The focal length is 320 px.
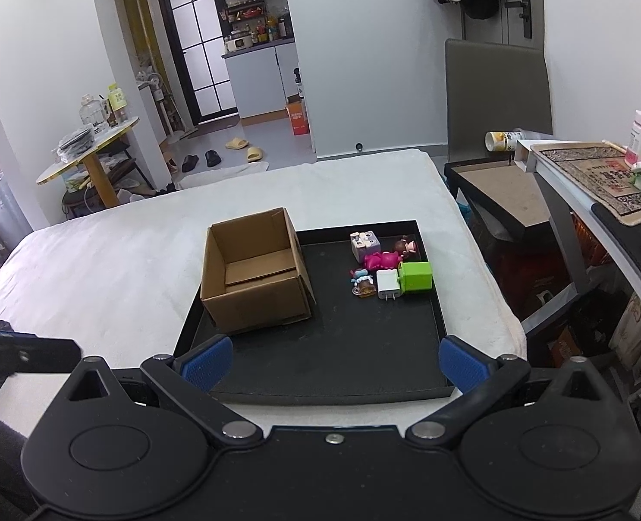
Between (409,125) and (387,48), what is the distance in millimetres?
483

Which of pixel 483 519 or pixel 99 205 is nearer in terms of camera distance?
pixel 483 519

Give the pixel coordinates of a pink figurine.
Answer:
(384,260)

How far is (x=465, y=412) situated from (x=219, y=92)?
366.2cm

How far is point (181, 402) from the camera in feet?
0.211

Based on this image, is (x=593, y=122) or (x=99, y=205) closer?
(x=593, y=122)

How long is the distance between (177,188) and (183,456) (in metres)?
2.293

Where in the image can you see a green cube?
(416, 275)

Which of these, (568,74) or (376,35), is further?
(376,35)

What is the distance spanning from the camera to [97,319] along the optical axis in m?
0.608

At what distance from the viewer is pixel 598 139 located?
609 millimetres

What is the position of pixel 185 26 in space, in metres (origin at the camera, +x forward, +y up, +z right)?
(2.490, 2.425, -1.442)

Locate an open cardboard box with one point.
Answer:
[257,273]

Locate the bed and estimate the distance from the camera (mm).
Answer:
(110, 251), 817 mm

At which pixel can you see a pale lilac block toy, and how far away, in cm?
(365, 244), 57.0 cm

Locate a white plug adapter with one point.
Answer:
[388,284]

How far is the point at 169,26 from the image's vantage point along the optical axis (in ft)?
7.988

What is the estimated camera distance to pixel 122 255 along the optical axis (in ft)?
2.569

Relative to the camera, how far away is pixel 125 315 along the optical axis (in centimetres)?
60.3

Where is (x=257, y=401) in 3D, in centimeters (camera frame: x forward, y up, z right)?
(40.7, -19.3, -8.8)

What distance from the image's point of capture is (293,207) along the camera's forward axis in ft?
2.581

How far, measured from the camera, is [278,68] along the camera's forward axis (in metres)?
2.478

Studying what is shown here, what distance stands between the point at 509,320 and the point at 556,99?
2.823 feet
